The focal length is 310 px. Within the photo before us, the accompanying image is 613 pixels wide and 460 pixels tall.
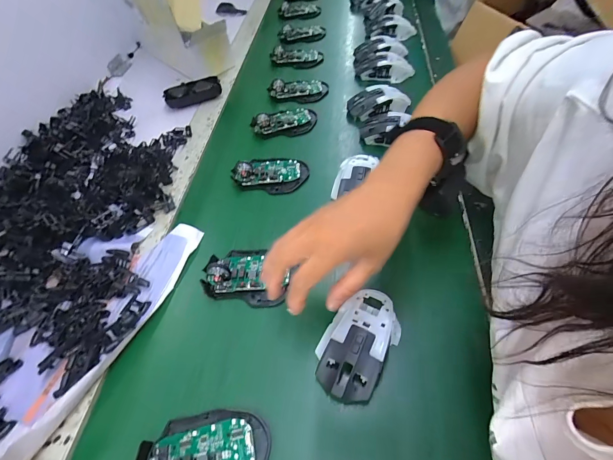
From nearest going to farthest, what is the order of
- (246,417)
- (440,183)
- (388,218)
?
1. (388,218)
2. (246,417)
3. (440,183)

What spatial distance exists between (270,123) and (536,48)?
37.4 cm

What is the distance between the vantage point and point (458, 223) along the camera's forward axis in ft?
1.370

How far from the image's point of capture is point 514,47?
12.19 inches

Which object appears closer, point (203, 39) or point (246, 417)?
point (246, 417)

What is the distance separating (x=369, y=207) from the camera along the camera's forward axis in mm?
263

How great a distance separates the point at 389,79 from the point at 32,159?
650 millimetres

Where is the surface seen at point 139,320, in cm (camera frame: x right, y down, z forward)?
(-19.0, 10.3, 35.6)

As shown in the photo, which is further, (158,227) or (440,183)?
(158,227)

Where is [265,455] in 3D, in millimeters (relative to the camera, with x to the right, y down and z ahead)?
(-36, 199, 277)

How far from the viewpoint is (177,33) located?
61.1 cm

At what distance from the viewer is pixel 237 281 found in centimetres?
36.8

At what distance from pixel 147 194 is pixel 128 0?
511mm

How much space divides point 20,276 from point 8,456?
203mm

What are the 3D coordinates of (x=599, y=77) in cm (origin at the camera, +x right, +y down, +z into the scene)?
(20.3, -10.6, 21.7)

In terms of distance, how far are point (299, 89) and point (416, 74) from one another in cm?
24.6

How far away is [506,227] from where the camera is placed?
0.284 m

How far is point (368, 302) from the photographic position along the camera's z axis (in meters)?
0.344

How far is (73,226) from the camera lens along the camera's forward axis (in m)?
0.431

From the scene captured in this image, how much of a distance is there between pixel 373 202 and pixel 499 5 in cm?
74.8

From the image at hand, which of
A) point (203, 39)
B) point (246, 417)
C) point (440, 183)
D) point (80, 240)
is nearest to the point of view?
point (246, 417)

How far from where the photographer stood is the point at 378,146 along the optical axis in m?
0.512

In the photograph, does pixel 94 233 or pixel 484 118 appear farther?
pixel 94 233
